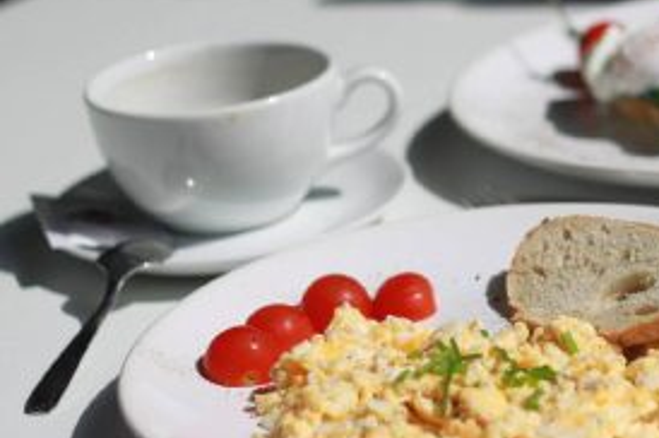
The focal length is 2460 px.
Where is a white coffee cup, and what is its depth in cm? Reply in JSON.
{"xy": [227, 128], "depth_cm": 106.6}
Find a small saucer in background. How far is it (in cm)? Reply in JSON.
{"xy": [301, 225], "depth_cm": 111.3}
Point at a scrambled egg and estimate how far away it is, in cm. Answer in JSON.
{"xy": [479, 405], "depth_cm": 85.5}
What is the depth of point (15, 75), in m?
1.45
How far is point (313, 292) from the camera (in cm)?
98.8
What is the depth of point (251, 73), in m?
1.16
